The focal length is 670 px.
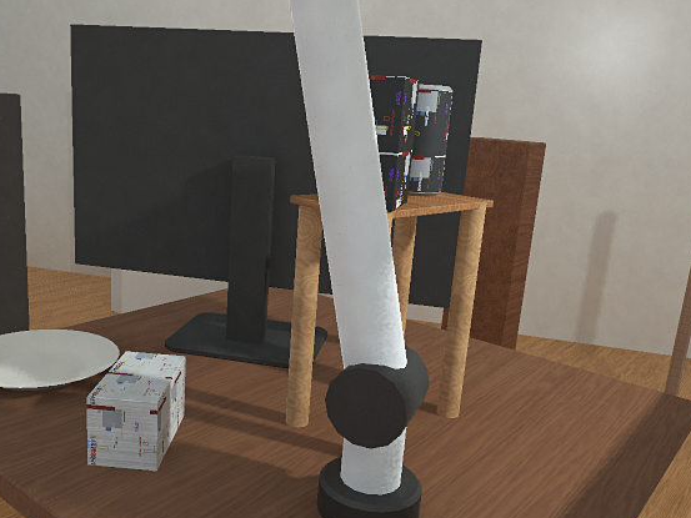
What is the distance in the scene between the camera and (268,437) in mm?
731

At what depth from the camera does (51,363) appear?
0.858 meters

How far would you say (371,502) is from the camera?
569 mm

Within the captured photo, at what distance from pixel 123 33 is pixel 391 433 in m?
0.702

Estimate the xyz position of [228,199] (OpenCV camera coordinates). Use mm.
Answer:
(-171, -87, 969)

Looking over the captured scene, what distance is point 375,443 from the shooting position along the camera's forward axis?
21.89 inches

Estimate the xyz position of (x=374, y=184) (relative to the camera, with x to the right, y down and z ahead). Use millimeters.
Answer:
(23, -60, 545)

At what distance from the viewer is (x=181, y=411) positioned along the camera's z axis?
745 mm

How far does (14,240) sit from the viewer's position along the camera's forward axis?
2135mm

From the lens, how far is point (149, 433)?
2.078ft

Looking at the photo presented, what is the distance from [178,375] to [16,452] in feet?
0.580

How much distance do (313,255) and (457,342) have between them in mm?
212

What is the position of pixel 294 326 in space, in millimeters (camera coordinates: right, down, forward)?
(-57, 75, 738)

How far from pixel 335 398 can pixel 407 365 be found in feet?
0.228

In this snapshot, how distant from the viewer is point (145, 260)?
3.309 feet

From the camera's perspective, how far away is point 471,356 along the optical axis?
1037 millimetres

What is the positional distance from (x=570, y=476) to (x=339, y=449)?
0.239 meters
